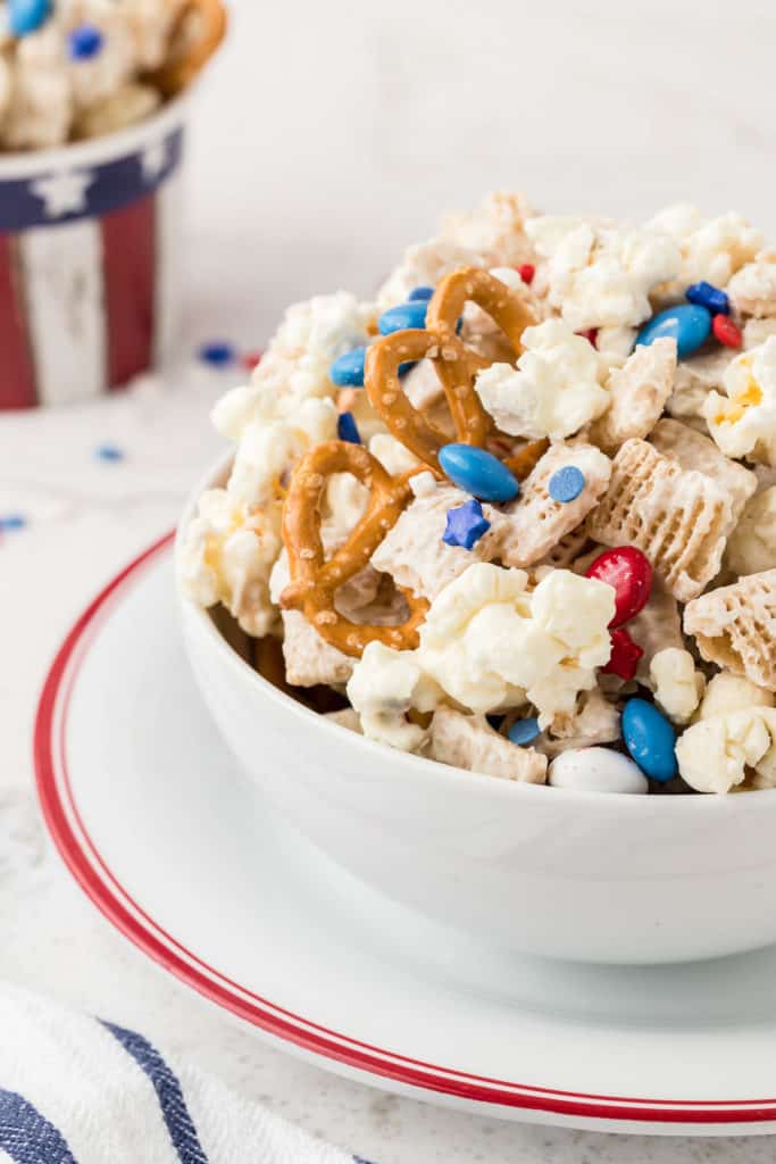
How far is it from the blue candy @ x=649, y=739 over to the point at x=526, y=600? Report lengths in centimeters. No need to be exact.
3 centimetres
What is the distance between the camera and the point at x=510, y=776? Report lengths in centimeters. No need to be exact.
41 centimetres
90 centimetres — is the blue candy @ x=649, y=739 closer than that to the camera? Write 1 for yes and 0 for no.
1
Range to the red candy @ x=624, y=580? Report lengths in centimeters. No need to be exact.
42 centimetres
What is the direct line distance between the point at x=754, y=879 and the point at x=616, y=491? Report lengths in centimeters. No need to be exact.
6 centimetres
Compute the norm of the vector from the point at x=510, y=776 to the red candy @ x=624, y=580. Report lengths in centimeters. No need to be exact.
4 centimetres
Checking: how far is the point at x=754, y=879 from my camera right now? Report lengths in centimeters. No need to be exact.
41 centimetres
